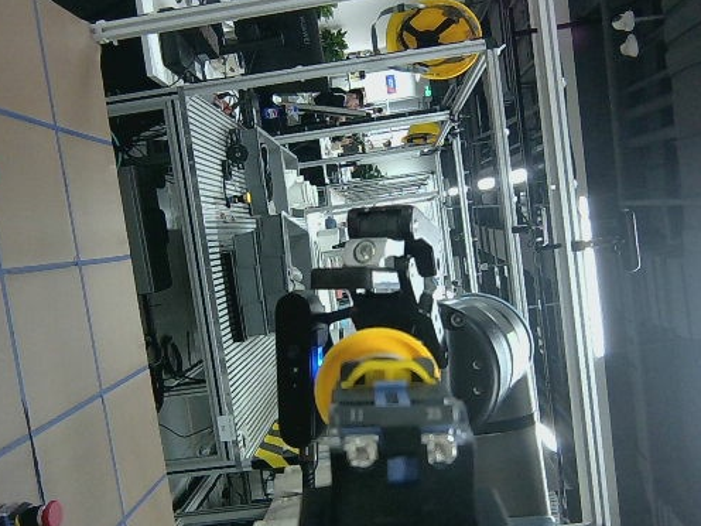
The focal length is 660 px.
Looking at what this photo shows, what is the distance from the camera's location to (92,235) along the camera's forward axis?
1233 mm

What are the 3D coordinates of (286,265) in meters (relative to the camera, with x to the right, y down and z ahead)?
(-0.222, 0.008, 2.262)

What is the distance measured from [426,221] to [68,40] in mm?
1196

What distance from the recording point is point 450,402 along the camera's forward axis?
0.143 m

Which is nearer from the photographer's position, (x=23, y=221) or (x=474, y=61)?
(x=23, y=221)

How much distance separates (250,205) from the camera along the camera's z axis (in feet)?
8.450

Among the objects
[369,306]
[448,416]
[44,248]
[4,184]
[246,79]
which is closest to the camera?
[448,416]

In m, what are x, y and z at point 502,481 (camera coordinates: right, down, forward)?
(0.098, 0.141, 0.419)

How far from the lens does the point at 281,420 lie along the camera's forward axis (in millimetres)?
357

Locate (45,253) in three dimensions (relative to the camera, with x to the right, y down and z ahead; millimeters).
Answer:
(-493, -15, 1059)

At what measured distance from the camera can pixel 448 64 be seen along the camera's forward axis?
83.23 inches

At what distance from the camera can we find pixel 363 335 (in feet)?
0.619

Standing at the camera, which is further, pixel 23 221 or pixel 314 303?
pixel 23 221

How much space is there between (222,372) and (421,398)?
192.6 centimetres

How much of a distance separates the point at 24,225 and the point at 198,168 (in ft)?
3.455

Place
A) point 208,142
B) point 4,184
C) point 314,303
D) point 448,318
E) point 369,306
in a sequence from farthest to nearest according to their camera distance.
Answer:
1. point 208,142
2. point 4,184
3. point 314,303
4. point 448,318
5. point 369,306

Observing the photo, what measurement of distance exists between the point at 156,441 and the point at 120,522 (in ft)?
0.765

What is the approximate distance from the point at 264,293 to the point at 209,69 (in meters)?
0.834

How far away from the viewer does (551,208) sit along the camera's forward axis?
4.866 ft

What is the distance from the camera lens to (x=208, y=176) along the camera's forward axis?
2.133 m

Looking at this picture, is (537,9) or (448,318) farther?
(537,9)

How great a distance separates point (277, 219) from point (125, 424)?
1138 millimetres

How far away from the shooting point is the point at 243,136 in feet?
8.578
